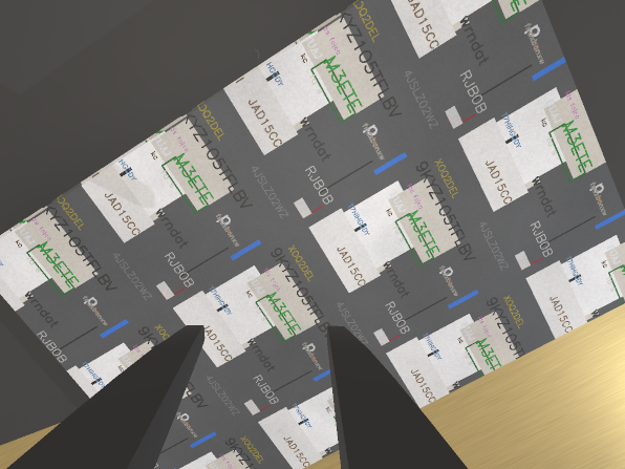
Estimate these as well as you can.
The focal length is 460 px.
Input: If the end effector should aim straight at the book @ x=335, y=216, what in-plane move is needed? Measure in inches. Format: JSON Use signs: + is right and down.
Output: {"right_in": 0.9, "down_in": -1.1}
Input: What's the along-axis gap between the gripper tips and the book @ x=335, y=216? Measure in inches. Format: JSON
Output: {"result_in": 1.2}
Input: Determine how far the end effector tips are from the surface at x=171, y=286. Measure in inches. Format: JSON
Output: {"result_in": 1.8}
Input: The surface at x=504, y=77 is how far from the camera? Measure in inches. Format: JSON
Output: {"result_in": 5.7}
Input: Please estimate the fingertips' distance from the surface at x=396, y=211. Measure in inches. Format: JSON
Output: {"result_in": 2.4}
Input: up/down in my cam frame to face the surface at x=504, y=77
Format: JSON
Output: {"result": "up"}
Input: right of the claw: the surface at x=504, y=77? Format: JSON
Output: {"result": true}
